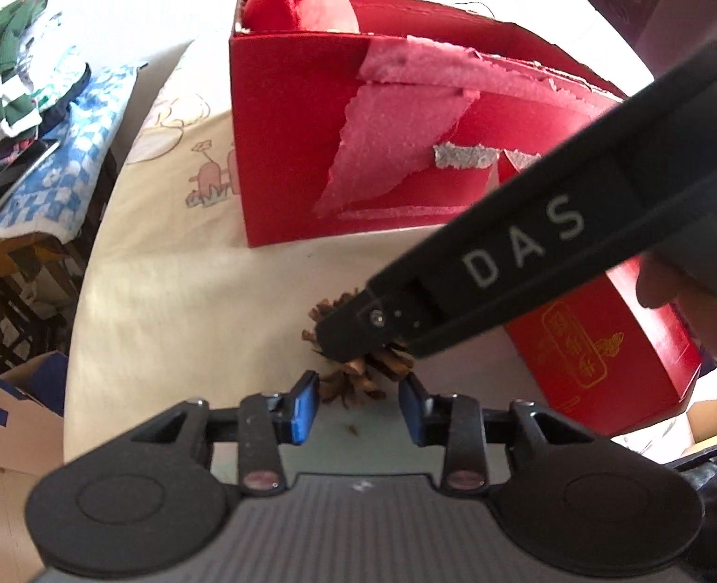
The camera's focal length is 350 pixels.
- What's the distance from my viewpoint to point (492,352)?
- 178 mm
- How far off is point (493,114) from whoever took this picture?
- 157 mm
- how far apart point (320,46) and point (460,28)
- 249 mm
- Tell me the distance from the viewpoint to point (460,28).
- 260 mm
- Distance from camera to point (387,580): does it exceed 74 mm?
- no
